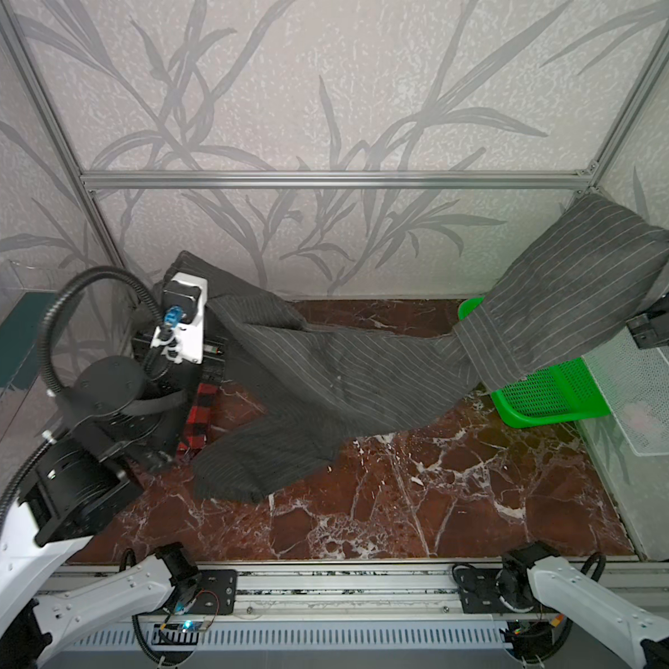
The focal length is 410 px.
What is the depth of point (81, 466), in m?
0.368
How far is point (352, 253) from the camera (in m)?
1.176
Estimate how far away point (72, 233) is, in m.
0.988
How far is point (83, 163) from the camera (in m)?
0.955
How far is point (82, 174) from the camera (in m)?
0.954
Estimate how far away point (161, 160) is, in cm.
95.7
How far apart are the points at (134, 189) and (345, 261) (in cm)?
57.9
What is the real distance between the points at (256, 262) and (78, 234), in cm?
45.4
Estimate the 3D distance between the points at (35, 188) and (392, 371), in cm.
81.9
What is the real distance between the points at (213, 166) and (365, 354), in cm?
64.0
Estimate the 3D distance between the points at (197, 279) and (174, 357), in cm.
8.1
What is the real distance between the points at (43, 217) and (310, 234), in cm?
62.1
